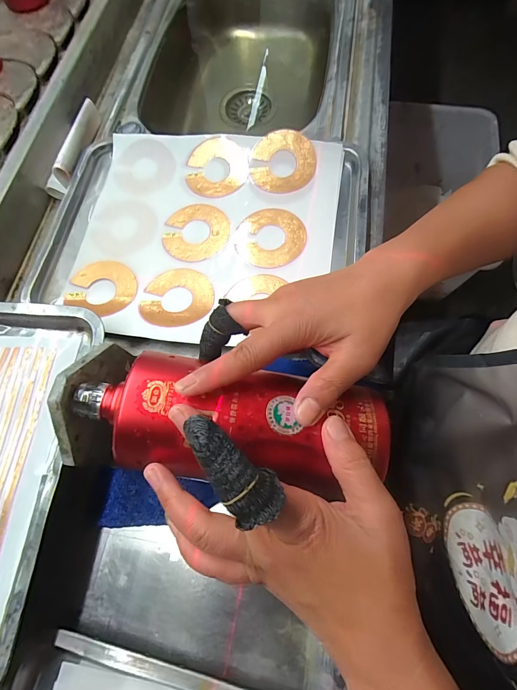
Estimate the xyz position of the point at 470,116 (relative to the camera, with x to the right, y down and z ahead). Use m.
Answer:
(0.642, -0.695, 1.033)

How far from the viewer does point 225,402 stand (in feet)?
0.704

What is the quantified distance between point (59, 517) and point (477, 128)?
1.398 m

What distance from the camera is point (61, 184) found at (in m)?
0.477

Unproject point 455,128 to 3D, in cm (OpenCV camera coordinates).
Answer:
(61.2, -67.5, 106.0)

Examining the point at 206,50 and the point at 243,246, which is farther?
the point at 206,50

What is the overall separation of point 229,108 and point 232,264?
1.288 feet

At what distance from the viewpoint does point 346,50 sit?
498 millimetres

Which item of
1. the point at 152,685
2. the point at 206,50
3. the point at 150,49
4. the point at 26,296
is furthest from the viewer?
the point at 206,50

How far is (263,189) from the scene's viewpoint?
43.5cm

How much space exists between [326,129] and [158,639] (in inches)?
23.41

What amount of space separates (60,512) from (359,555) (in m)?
0.266

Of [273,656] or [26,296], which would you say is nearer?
[273,656]

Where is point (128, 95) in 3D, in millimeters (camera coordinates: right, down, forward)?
(-209, -401, 539)

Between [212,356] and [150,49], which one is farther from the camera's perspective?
[150,49]

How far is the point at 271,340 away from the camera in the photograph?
0.705 ft

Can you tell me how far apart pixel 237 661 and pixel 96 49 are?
852 mm

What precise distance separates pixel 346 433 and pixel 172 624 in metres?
0.234

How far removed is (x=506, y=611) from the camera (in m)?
0.214

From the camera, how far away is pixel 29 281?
40.2 centimetres

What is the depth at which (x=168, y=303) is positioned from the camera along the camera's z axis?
38.3cm

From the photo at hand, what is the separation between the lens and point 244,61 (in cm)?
68.8

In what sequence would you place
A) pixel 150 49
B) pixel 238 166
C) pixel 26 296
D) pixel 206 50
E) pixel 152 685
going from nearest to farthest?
1. pixel 152 685
2. pixel 26 296
3. pixel 238 166
4. pixel 150 49
5. pixel 206 50
